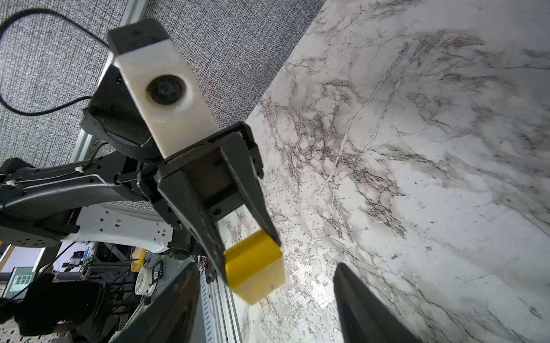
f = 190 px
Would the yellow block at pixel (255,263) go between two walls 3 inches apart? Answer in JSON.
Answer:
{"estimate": true}
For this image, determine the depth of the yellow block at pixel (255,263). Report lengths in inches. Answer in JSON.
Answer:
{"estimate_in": 4.1}
